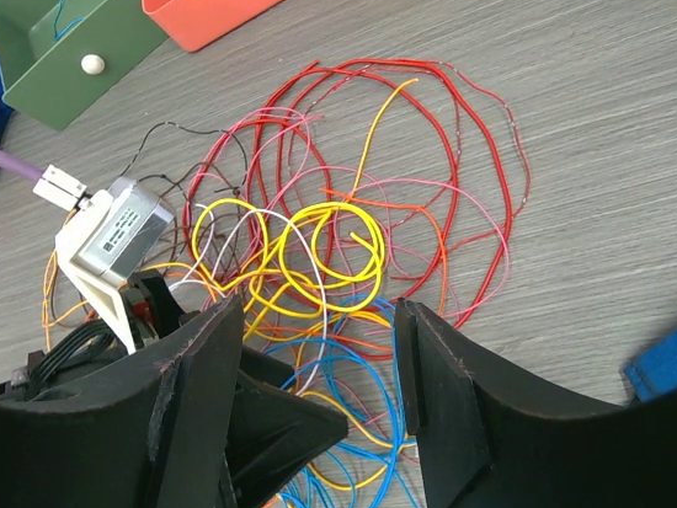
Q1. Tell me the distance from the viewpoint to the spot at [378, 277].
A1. ~32.7 centimeters.

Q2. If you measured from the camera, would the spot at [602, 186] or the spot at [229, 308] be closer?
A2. The spot at [229, 308].

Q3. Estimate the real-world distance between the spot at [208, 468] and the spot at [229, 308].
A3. ~4.2 centimeters.

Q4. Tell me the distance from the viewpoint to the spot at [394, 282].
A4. ~33.7 centimeters.

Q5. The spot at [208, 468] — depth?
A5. ~11.1 centimeters.

